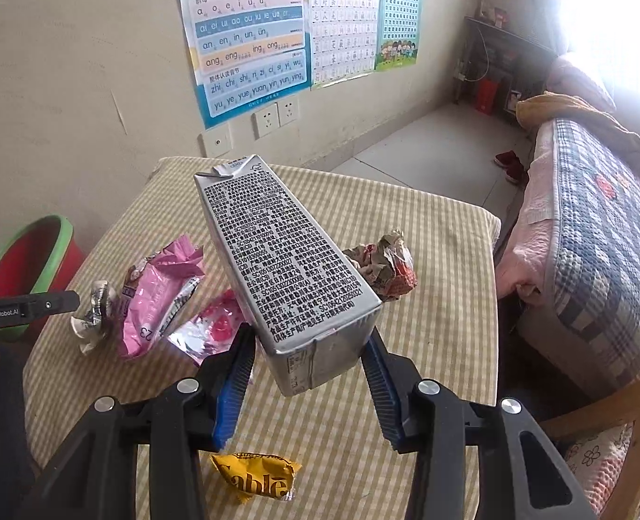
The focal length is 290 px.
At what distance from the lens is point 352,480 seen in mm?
184

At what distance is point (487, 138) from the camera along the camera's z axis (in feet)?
4.828

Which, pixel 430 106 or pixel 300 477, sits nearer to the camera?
pixel 300 477

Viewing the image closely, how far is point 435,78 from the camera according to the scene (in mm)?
1451

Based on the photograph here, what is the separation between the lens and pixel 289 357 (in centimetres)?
8.2

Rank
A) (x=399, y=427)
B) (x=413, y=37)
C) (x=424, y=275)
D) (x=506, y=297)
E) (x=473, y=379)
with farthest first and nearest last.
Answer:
(x=413, y=37) → (x=506, y=297) → (x=424, y=275) → (x=473, y=379) → (x=399, y=427)

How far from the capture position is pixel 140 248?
1.083ft

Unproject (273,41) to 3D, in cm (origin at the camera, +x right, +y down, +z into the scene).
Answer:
(-11.8, -59.9, 61.6)

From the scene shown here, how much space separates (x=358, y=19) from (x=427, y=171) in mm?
731

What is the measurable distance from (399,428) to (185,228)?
0.360 meters

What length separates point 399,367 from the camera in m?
0.088

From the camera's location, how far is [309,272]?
96 mm

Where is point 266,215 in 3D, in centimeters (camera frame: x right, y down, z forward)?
(-2.1, -1.8, 11.2)

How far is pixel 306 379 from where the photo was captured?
10.1 cm

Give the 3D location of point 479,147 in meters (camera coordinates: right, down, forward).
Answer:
(0.923, -0.642, 1.385)

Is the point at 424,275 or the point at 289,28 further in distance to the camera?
the point at 289,28

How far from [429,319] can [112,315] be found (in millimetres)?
342

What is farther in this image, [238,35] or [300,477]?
[238,35]

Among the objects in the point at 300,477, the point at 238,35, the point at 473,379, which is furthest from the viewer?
the point at 238,35

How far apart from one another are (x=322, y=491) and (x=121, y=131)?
70.3 cm

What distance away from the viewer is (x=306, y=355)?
8.6 centimetres

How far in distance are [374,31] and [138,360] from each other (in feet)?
4.052

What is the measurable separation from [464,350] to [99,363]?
1.270 ft
